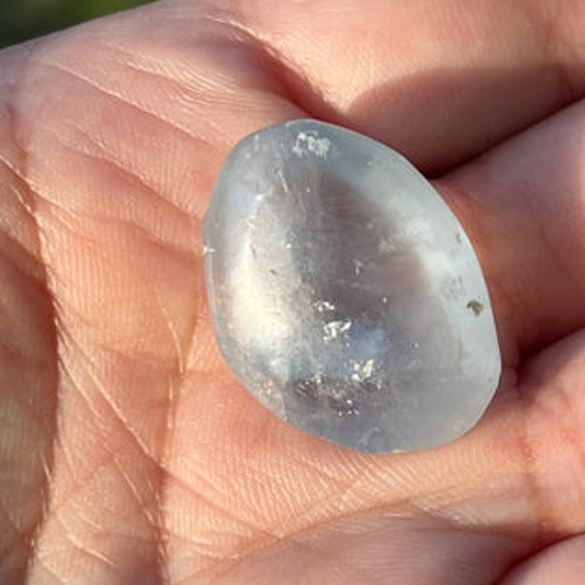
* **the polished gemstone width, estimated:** 22 mm
